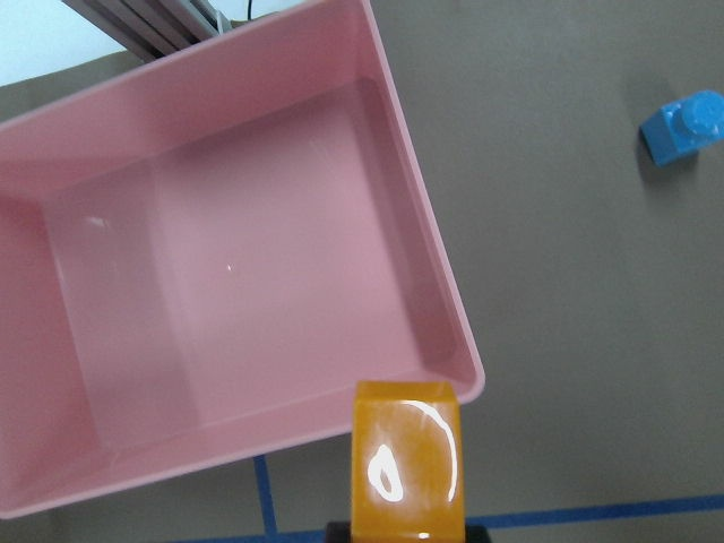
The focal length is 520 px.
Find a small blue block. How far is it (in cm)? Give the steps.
Position in the image: (687, 125)
Opposite edges: (677, 101), (696, 151)
Apparent span = sqrt((696 - 677)**2 + (151 - 101)**2) = 53 px
Actual span ~ 3.3 cm
Depth = focal length * actual span / apparent span = 520 * 3.3 / 53 = 32.4 cm
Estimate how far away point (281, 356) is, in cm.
40.4
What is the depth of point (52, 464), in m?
0.382
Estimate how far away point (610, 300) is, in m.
0.368
